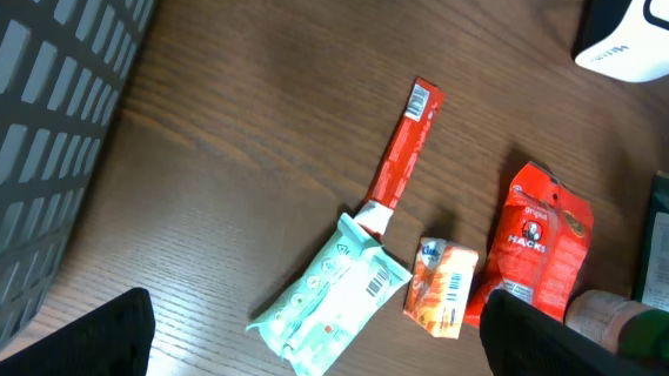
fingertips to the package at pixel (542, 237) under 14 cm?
No

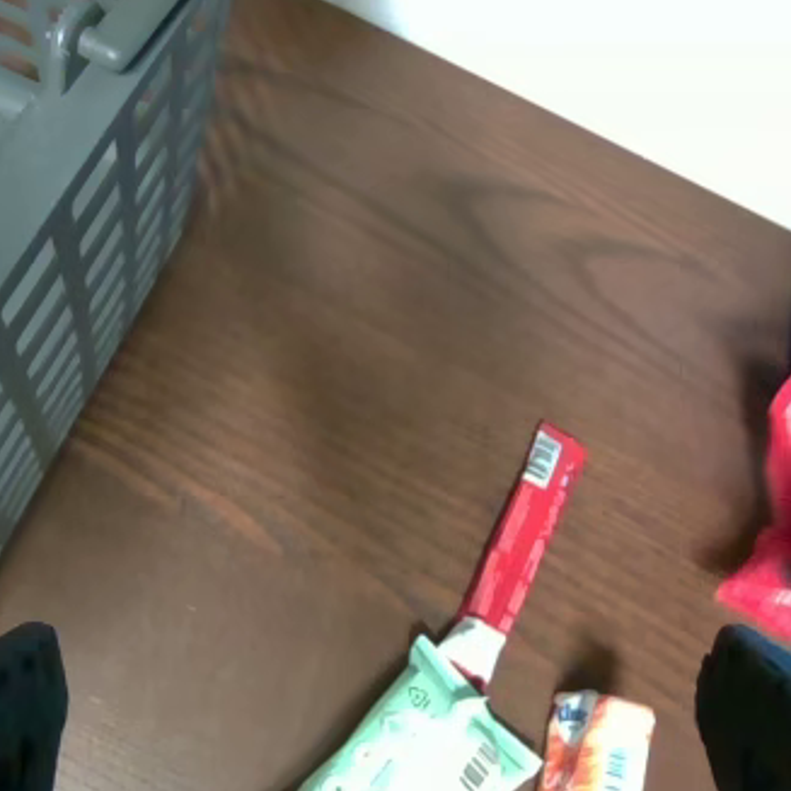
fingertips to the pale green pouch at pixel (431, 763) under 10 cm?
No

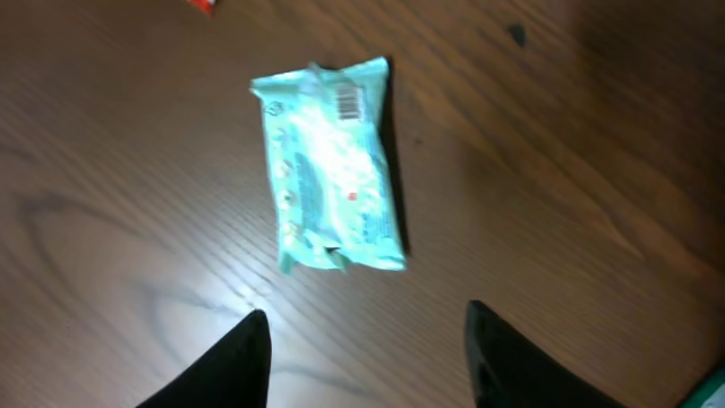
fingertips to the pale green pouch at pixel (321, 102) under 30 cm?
Yes

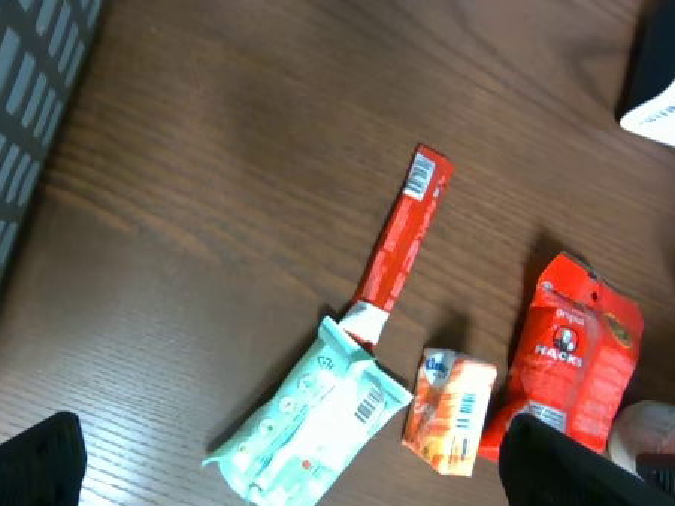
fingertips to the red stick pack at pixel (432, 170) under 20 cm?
No

